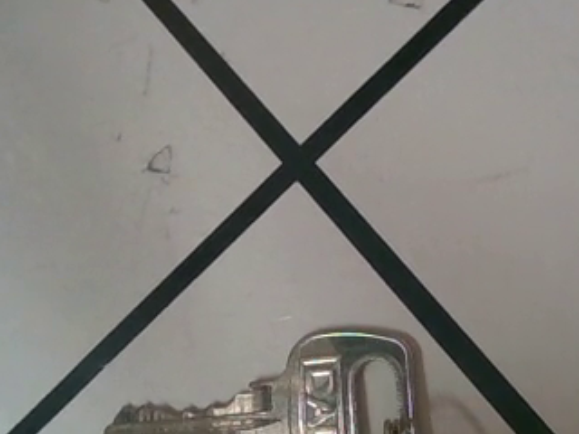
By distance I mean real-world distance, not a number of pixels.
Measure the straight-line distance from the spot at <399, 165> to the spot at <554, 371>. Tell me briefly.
Roughly 3.8 cm.
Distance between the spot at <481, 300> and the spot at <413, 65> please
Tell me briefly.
I'd say 3.8 cm.
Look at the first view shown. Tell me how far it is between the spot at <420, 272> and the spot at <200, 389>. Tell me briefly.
About 4.0 cm, straight-line.
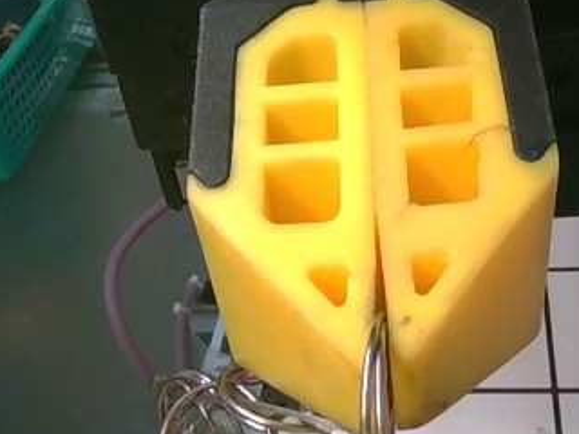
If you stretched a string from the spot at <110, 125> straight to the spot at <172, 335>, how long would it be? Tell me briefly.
29.1 cm or so.
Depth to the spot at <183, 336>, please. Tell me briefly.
Around 50.9 cm.
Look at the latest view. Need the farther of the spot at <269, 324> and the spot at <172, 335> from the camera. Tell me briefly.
Farther: the spot at <172, 335>
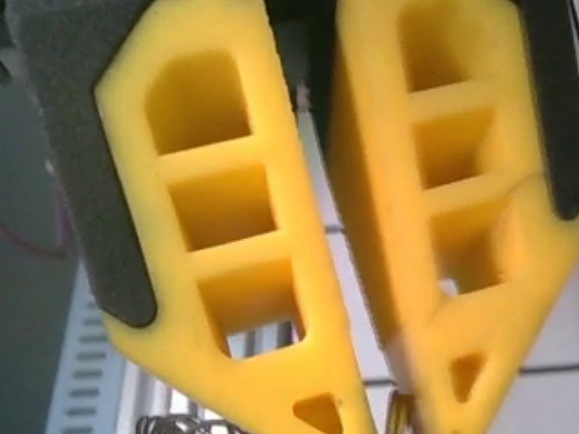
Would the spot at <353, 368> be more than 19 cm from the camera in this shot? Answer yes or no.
no
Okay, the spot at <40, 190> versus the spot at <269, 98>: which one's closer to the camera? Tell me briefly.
The spot at <269, 98> is nearer the lens.
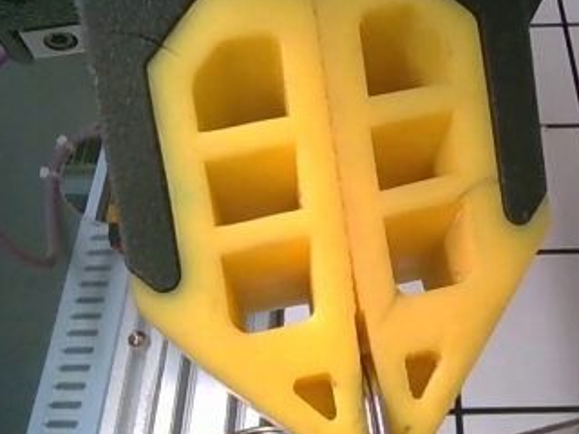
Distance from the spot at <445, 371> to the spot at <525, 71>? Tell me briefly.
roughly 3.8 cm
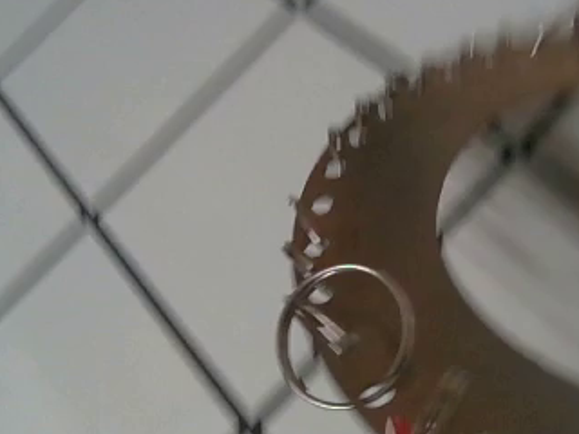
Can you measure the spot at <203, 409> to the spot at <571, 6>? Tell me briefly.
Approximately 14.9 cm.
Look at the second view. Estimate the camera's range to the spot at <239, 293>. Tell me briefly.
Estimated at 9.8 cm.
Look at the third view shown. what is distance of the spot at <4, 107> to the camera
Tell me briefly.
Around 54.7 cm.
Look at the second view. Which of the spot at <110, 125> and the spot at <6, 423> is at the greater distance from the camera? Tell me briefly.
The spot at <110, 125> is further away.
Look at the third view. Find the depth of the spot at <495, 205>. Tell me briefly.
Depth: 8.2 cm.
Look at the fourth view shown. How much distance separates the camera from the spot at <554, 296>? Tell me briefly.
Somewhere near 40.3 cm.
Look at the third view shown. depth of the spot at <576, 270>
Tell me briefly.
Maybe 38.7 cm.
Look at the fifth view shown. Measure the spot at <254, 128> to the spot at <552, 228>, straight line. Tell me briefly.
That's roughly 10.0 cm.
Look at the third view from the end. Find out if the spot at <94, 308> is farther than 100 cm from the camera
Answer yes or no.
no
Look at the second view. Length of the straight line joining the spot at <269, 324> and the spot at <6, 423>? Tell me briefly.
Estimated: 45.7 cm.
